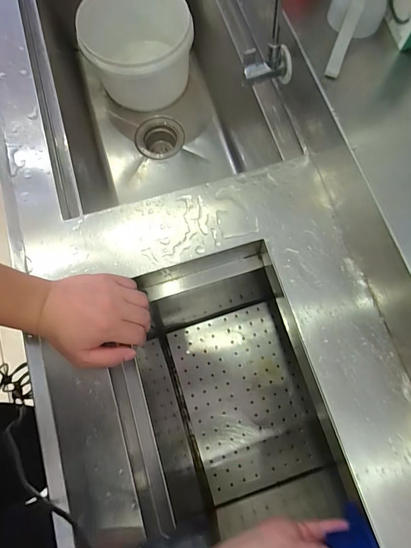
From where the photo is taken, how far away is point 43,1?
2.705 ft

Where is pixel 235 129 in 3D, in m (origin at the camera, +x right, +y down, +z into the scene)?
(0.070, -0.335, 0.812)

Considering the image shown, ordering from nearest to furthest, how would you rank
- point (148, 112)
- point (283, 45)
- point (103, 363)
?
point (103, 363) < point (283, 45) < point (148, 112)

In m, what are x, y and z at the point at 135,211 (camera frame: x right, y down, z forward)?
(-0.091, -0.080, 0.459)

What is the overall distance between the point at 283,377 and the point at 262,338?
0.093 m

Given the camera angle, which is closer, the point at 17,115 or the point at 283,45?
the point at 283,45

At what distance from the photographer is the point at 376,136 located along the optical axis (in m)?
0.487

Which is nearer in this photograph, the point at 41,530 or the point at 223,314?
the point at 41,530

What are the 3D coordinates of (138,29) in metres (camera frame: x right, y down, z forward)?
(-0.164, -0.596, 0.855)

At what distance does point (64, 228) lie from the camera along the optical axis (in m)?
0.457

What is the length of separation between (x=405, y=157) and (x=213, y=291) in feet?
1.481

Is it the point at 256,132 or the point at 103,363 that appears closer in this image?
the point at 103,363

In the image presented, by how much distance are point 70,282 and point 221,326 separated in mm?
448

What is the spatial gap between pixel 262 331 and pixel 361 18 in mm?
591

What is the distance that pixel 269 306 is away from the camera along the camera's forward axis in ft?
2.643

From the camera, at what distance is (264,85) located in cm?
52.5

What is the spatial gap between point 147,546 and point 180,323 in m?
0.509

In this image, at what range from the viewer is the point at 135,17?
82.0 cm

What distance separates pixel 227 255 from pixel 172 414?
436 millimetres

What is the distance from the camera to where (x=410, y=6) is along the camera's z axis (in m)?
0.367

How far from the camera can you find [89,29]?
85.6 centimetres

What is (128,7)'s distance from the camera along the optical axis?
797mm

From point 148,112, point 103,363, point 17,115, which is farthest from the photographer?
point 148,112
